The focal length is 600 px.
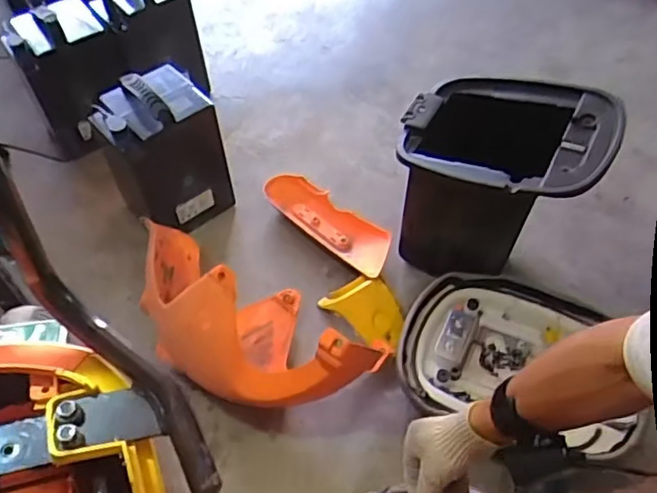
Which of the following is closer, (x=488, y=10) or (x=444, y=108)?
(x=444, y=108)

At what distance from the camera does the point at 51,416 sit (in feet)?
1.195

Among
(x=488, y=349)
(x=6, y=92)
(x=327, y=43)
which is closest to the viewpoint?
(x=488, y=349)

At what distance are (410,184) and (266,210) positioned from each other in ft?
1.328

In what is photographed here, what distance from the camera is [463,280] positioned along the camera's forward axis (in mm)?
1024

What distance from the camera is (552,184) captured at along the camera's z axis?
79.3 centimetres

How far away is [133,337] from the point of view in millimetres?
1220

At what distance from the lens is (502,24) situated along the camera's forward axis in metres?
1.668

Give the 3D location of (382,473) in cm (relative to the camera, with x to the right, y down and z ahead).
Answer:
(8.1, 34.0, 90.2)

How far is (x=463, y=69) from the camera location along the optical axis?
160.6cm

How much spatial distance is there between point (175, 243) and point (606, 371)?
0.794 metres

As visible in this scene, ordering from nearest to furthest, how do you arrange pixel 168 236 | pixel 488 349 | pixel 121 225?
pixel 488 349 → pixel 168 236 → pixel 121 225

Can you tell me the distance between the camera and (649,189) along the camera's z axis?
1.254 m

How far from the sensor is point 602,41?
1.564m

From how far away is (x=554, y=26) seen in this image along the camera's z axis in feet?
5.176

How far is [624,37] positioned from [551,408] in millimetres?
1365

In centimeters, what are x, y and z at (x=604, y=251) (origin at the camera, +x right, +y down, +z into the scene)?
(52.6, 0.9, 114.9)

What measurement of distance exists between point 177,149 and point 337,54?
2.169ft

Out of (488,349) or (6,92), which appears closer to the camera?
(488,349)

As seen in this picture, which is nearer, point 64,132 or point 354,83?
point 64,132

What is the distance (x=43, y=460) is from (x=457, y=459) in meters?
0.439

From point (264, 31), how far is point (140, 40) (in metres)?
0.424

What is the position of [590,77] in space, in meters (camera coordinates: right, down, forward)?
(0.666, -0.429, 1.532)
